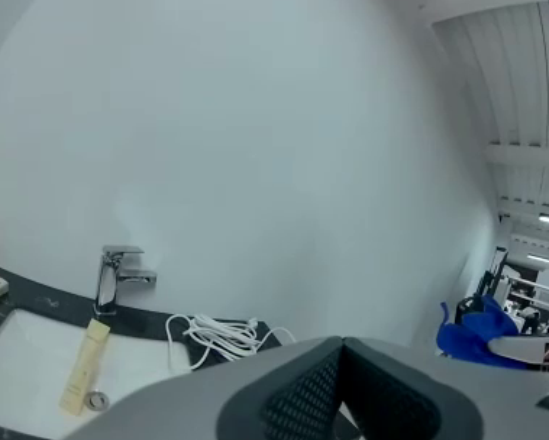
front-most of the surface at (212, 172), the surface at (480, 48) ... The surface at (212, 172)
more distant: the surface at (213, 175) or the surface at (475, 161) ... The surface at (475, 161)
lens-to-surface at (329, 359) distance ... 3.3 inches
